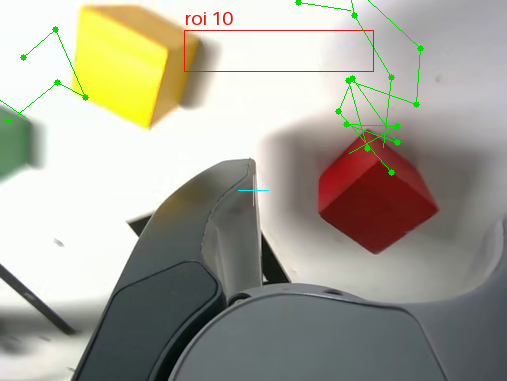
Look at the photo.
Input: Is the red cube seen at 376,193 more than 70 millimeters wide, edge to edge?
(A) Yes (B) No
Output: (B)
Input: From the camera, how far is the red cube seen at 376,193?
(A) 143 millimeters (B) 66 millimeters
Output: (A)
